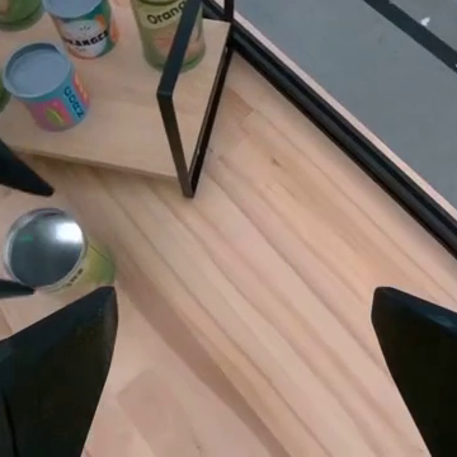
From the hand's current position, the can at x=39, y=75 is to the left.
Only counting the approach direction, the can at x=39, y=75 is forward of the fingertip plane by 32 cm.
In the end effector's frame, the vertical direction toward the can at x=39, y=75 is up.
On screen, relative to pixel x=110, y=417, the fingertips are higher.
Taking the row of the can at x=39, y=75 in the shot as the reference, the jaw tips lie below it.
